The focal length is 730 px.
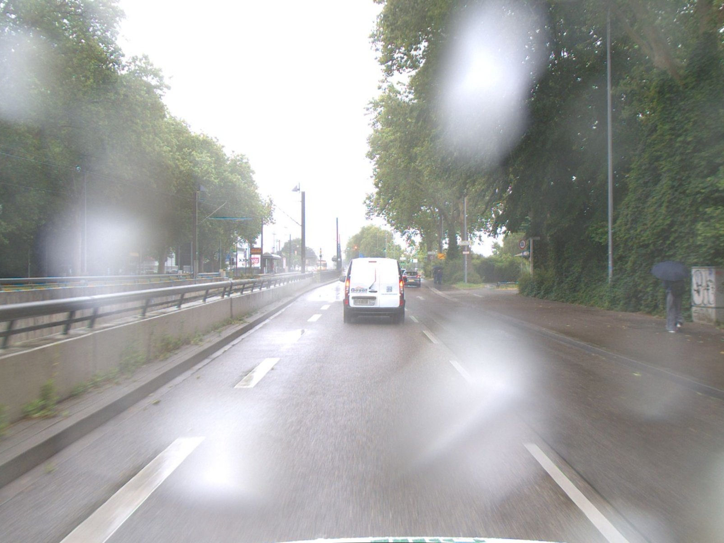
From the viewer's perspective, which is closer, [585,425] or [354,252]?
[585,425]

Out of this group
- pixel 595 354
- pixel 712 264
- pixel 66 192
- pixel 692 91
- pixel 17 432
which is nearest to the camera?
pixel 17 432

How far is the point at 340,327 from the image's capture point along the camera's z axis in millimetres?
18858

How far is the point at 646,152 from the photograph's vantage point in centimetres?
2202

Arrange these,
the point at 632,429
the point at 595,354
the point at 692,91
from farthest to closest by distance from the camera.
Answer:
the point at 692,91 > the point at 595,354 > the point at 632,429

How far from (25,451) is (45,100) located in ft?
151

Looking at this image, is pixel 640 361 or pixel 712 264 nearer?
pixel 640 361

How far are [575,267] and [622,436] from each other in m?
24.7

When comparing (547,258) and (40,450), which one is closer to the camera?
(40,450)

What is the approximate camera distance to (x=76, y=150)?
2133 inches

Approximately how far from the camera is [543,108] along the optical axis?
28491 millimetres

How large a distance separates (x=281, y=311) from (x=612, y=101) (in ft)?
49.6

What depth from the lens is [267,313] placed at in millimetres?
22731

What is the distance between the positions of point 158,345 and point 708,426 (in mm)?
7579

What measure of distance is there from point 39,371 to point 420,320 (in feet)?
50.8

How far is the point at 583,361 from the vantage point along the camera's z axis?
497 inches

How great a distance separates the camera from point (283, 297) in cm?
3273

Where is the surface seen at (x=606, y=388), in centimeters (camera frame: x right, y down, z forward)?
(326, 149, 964)

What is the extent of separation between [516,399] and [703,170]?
46.2 feet

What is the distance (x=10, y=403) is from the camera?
6291 mm

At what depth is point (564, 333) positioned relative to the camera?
55.7 feet

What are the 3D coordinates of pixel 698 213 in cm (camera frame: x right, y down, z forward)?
(926, -152, 1975)

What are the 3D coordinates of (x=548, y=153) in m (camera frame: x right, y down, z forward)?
(7.33, -4.41, 28.41)
